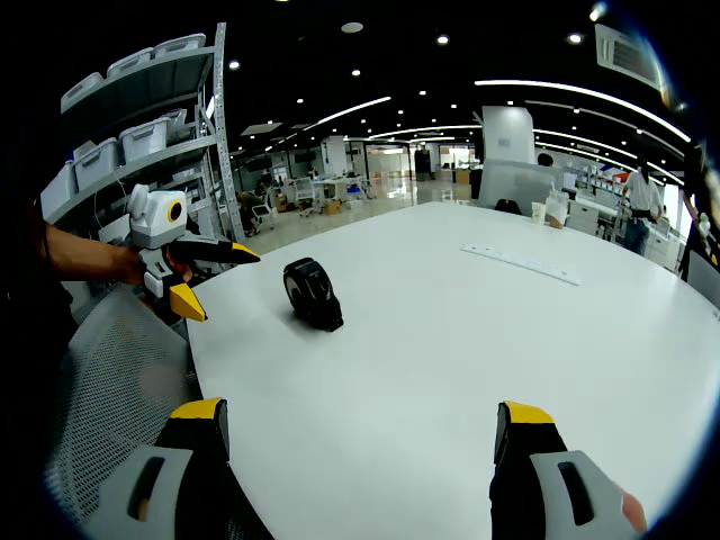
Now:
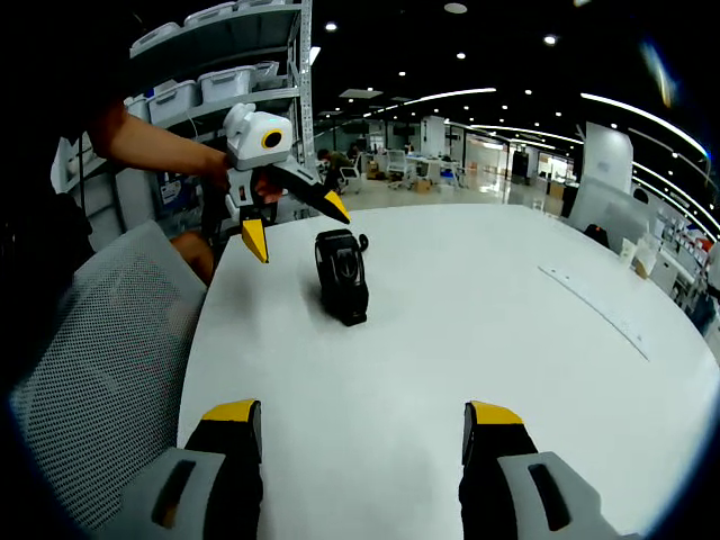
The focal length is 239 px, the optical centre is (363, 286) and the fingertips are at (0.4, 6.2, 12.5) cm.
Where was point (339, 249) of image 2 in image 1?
[309, 273]
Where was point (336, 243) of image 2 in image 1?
[305, 270]
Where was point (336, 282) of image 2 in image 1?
[315, 300]
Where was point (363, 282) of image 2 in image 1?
[333, 295]
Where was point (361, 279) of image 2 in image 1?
[331, 293]
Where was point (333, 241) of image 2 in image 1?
[302, 268]
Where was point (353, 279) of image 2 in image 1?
[326, 294]
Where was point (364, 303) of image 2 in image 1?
[338, 310]
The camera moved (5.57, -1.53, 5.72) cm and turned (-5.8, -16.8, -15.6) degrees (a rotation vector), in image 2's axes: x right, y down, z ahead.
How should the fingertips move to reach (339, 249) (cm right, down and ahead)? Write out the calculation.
In image 1: (309, 273)
Lens distortion: small
With the camera's turn undone = (309, 273) rotated by (5.8, 16.8, 15.6) degrees = (388, 245)
Parallax in x = 388 - 339 = 49 px
Pixels from centre = 388 - 363 = 25 px
Depth = (focal length * move right - pixels from centre * move ahead) / parallax = (239 * 5.57 - 25 * 5.72) / 49 = (1331.23 - 143) / 49 = 1188.23 / 49 = 24.2 cm
Right of the camera = (x - centre x) * depth / focal length = (339 - 363) * 24.2 / 239 = -2.4 cm
Down from the camera = (y - centre y) * depth / focal length = (249 - 286) * 24.2 / 239 = -3.7 cm
From the fingertips = (right, down, depth) - fingertips = (-2.4, -3.7, 24.2) - (0.4, 6.2, 12.5) = (-2.8, -9.9, 11.7) cm
Between the fingers? no
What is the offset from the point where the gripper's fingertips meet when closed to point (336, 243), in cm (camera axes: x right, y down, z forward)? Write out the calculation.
In image 1: (305, 270)
Lens distortion: small
With the camera's turn undone = (305, 270) rotated by (5.8, 16.8, 15.6) degrees = (385, 241)
Parallax in x = 385 - 336 = 49 px
Pixels from centre = 385 - 363 = 22 px
Depth = (focal length * move right - pixels from centre * move ahead) / parallax = (239 * 5.57 - 22 * 5.72) / 49 = (1331.23 - 125.84) / 49 = 1205.39 / 49 = 24.6 cm
Right of the camera = (x - centre x) * depth / focal length = (336 - 363) * 24.6 / 239 = -2.8 cm
Down from the camera = (y - centre y) * depth / focal length = (243 - 286) * 24.6 / 239 = -4.4 cm
From the fingertips = (right, down, depth) - fingertips = (-2.8, -4.4, 24.6) - (0.4, 6.2, 12.5) = (-3.2, -10.6, 12.1) cm
Between the fingers? no
